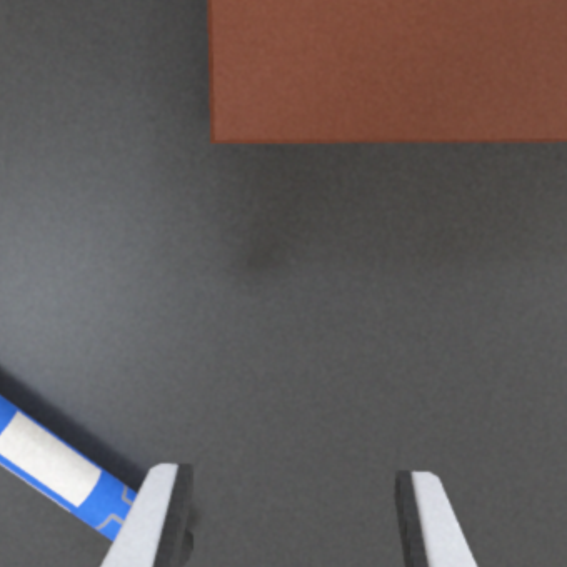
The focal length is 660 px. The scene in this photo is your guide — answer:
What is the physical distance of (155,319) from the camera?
0.499 ft

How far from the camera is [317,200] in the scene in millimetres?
146

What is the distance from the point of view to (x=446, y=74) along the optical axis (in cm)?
11.5

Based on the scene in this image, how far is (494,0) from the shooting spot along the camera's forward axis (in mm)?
111

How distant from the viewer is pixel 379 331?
15.9 centimetres

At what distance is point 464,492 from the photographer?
7.00 inches

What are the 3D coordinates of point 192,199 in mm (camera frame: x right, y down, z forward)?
(-20, -18, 143)

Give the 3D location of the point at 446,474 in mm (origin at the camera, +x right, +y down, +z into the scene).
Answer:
(42, 49, 175)

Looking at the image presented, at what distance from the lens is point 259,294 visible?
0.15 metres

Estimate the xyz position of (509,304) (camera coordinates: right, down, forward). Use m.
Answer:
(0.055, 0.005, 0.159)

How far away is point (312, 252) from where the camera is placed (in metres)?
0.15

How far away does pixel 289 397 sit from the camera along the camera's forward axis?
163 millimetres
